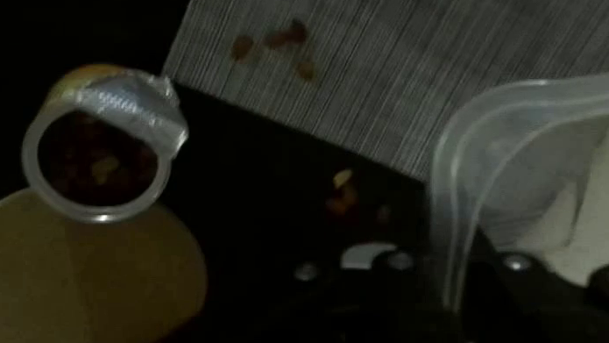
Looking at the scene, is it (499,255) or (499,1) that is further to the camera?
(499,1)

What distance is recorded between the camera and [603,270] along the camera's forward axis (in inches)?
4.98

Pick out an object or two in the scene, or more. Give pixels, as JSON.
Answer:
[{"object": "clear bowl", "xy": [584, 179]}]

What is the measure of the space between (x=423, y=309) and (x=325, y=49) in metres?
0.361

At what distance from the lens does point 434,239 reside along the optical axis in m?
0.148

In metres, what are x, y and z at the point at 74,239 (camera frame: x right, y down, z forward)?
(-0.174, 0.051, 0.485)

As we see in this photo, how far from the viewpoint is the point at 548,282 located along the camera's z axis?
0.400ft

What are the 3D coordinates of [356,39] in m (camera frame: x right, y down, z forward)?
(0.036, -0.092, 0.450)

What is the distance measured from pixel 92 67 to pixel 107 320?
0.718 feet

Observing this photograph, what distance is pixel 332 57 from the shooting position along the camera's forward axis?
453 mm

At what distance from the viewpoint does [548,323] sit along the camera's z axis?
0.101m

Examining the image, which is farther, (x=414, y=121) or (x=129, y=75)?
(x=414, y=121)

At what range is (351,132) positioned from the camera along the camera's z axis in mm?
485

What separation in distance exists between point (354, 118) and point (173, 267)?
18.6 cm

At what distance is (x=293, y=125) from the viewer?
47.4 cm

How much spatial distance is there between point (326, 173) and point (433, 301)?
1.272ft

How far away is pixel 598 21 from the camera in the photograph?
47.2 cm

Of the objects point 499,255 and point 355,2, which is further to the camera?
point 355,2
